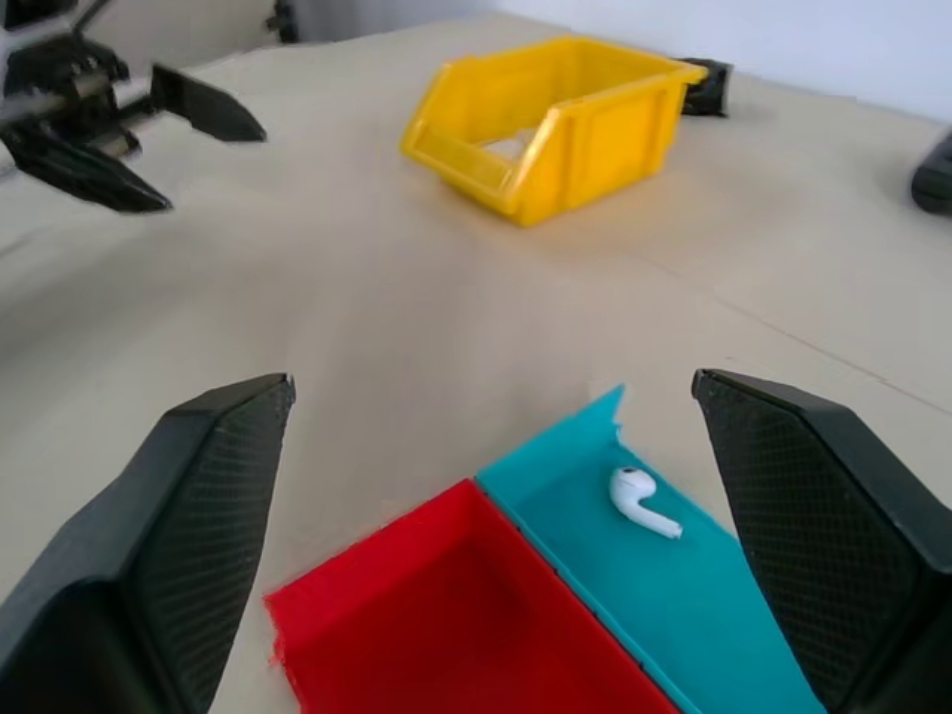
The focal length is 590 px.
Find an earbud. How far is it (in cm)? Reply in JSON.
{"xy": [632, 484], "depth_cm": 22.8}
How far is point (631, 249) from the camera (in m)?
0.405
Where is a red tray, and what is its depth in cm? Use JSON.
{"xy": [441, 616], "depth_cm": 20.5}
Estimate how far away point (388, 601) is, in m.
0.209
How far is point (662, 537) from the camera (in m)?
0.222
